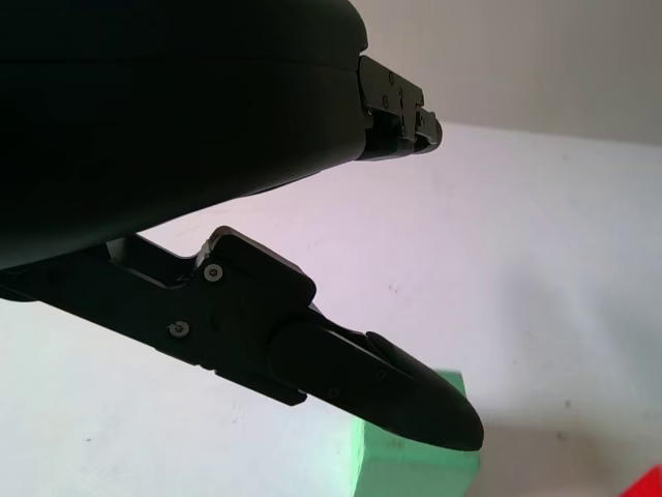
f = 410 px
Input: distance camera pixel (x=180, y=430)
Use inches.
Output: 8.8 in
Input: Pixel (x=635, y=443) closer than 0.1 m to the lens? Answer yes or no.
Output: no
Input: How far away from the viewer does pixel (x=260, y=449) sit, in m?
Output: 0.218 m
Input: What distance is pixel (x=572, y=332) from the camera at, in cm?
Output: 31.4 cm
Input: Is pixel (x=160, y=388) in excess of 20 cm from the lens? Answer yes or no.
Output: yes
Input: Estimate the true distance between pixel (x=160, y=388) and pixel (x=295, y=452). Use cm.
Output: 9.1 cm
